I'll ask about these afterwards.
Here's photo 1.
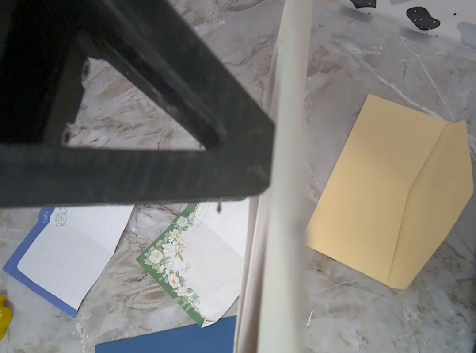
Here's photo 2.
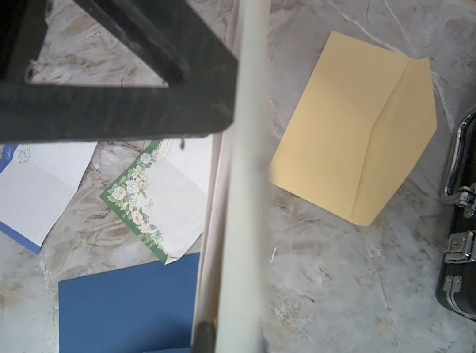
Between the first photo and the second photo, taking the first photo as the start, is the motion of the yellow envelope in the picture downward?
no
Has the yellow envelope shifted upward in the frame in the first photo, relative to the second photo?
no
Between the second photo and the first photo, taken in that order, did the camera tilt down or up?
up
